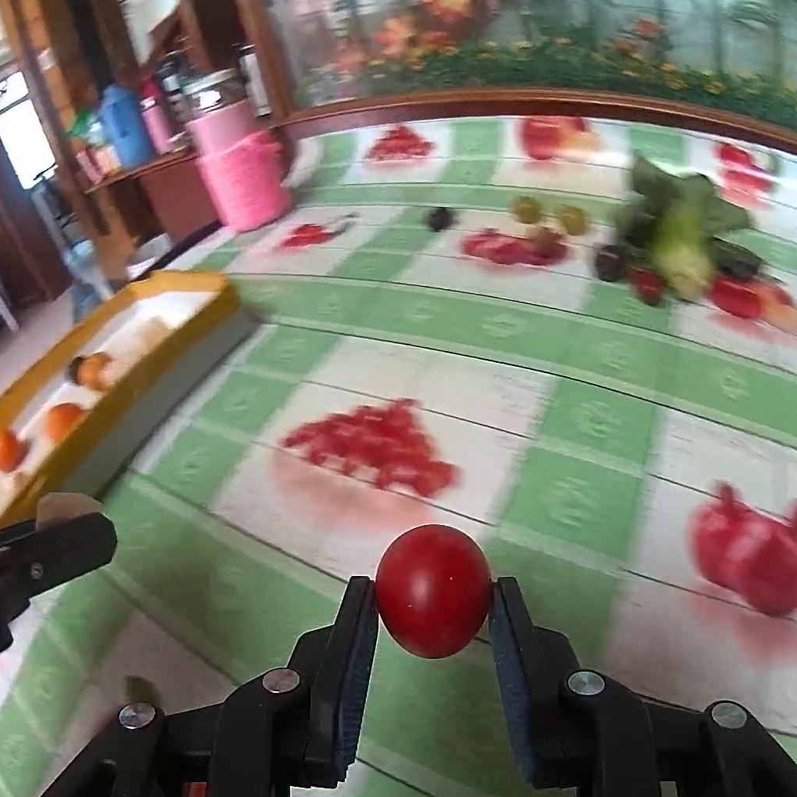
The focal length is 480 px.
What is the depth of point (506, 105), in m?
0.880
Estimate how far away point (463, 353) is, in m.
0.263
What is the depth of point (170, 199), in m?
1.301
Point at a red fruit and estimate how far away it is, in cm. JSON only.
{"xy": [432, 581], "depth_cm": 10.4}
